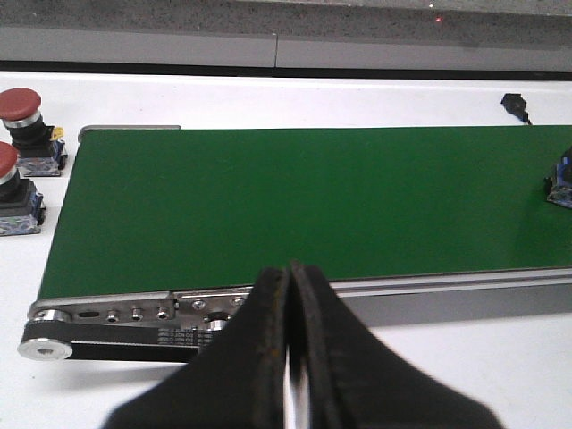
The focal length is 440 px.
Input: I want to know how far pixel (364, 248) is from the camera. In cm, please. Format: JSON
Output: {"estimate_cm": 30.0}
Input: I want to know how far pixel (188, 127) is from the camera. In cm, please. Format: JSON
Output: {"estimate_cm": 47.0}
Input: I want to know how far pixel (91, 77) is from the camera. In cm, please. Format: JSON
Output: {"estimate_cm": 51.0}
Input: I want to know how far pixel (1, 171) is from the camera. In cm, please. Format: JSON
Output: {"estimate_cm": 31.2}
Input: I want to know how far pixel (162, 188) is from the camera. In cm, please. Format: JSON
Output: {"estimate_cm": 32.1}
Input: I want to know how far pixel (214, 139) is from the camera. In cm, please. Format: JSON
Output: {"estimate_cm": 36.0}
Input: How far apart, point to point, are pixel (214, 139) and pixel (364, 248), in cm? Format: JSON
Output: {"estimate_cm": 15.1}
